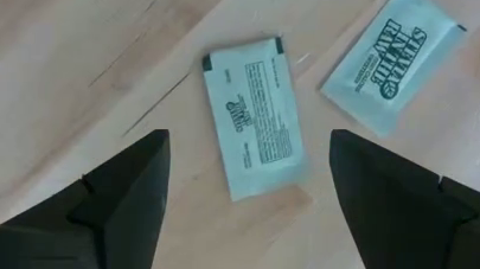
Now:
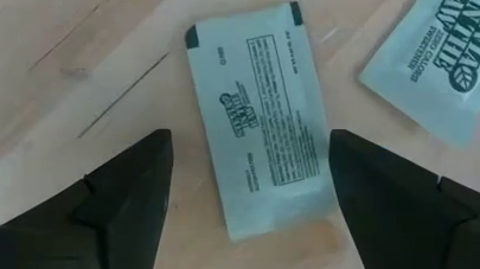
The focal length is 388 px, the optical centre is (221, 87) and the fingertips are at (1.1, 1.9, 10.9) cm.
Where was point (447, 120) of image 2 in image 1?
[377, 118]
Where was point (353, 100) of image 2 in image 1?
[316, 105]
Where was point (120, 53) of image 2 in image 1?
[155, 74]
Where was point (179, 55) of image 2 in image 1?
[198, 75]
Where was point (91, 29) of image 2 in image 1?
[133, 55]
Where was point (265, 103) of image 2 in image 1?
[257, 108]
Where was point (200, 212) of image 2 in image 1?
[212, 183]
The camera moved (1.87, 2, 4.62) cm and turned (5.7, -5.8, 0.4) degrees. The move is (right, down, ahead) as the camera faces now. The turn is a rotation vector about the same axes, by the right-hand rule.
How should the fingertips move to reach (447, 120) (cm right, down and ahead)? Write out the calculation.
In image 1: (377, 118)
Lens distortion: small
With the camera's turn undone = (377, 118) rotated by (-5.7, 5.8, -0.4) degrees = (428, 158)
Disparity in y = 158 - 120 = 38 px
Pixels from centre = 158 - 87 = 71 px
Depth = (focal length × move down - pixels from centre × move ahead) / disparity = (388 × 2 - 71 × 4.62) / 38 = (776 - 328.02) / 38 = 447.98 / 38 = 11.8 cm
Right of the camera = (x - centre x) × depth / focal length = (447 - 221) × 11.8 / 388 = 6.9 cm
Down from the camera = (y - centre y) × depth / focal length = (120 - 87) × 11.8 / 388 = 1.0 cm
From the fingertips = (right, down, depth) - fingertips = (6.9, 1.0, 11.8) - (1.1, 1.9, 10.9) = (5.8, -0.9, 0.9) cm
Would the fingertips close on that exact spot? no
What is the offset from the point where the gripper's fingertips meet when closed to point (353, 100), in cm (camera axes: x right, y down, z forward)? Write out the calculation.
In image 1: (316, 105)
Lens distortion: small
With the camera's turn undone = (316, 105) rotated by (-5.7, 5.8, -0.4) degrees = (360, 144)
Disparity in y = 144 - 100 = 44 px
Pixels from centre = 144 - 87 = 57 px
Depth = (focal length × move down - pixels from centre × move ahead) / disparity = (388 × 2 - 57 × 4.62) / 44 = (776 - 263.34) / 44 = 512.66 / 44 = 11.7 cm
Right of the camera = (x - centre x) × depth / focal length = (353 - 221) × 11.7 / 388 = 4.0 cm
Down from the camera = (y - centre y) × depth / focal length = (100 - 87) × 11.7 / 388 = 0.4 cm
From the fingertips = (right, down, depth) - fingertips = (4.0, 0.4, 11.7) - (1.1, 1.9, 10.9) = (2.9, -1.5, 0.8) cm
Would the fingertips close on that exact spot? maybe
